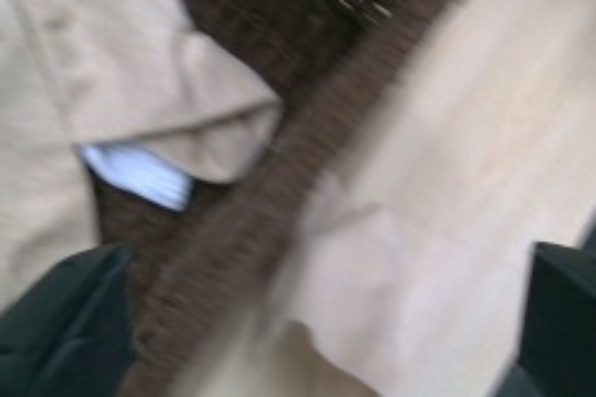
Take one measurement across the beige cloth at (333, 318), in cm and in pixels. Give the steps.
Physical span ≈ 6.4 cm
Edge pixels: (270, 320), (395, 318)
Apparent span = √((395 − 270)² + (320 − 318)²) = 125 px
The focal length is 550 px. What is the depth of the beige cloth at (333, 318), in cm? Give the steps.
Depth = focal length × physical span ÷ apparent span = 550 × 6.4 ÷ 125 = 28.2 cm
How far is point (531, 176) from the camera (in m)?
0.307
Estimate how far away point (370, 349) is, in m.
0.273
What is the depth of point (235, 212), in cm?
19.8
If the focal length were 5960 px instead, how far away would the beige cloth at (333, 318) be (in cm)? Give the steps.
Depth = focal length × physical span ÷ apparent span = 5960 × 6.4 ÷ 125 = 305.2 cm
